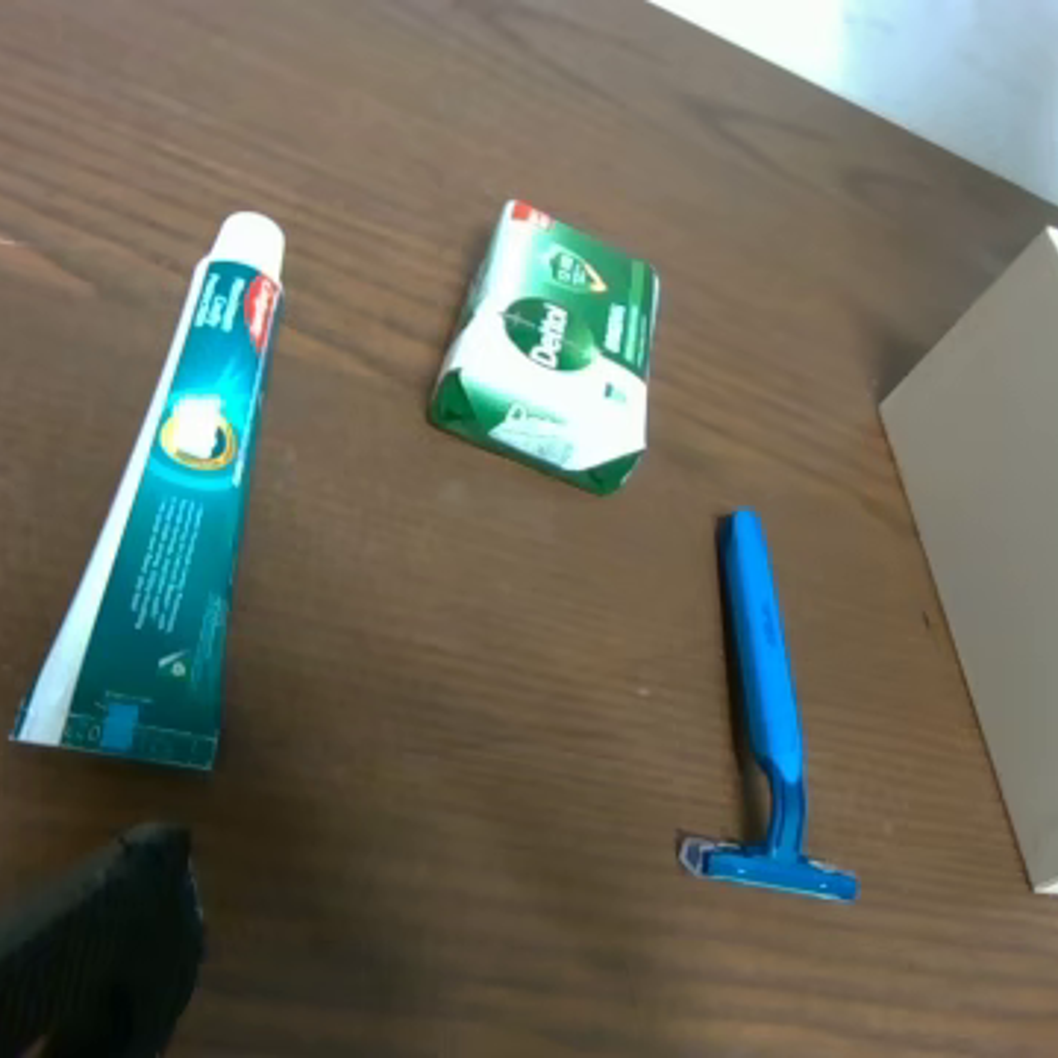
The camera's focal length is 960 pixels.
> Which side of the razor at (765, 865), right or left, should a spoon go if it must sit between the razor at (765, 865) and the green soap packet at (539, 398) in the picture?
left
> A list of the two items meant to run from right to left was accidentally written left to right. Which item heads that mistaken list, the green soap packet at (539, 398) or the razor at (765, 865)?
the green soap packet
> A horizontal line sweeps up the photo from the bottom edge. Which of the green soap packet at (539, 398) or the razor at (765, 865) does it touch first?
the razor
